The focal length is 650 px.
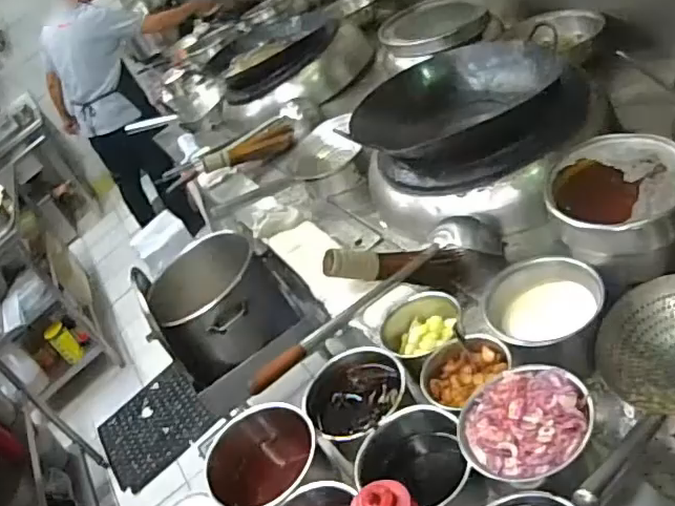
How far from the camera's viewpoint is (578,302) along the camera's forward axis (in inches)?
35.27

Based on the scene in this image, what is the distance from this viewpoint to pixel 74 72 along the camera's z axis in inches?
125.29

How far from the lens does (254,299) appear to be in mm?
2061

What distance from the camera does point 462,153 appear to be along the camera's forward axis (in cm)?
124.2

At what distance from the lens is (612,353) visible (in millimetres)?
850

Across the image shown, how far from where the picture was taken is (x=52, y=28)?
3110mm

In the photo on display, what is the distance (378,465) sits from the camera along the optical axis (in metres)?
0.84

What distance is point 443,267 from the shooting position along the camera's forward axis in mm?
1210

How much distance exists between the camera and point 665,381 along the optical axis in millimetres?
800
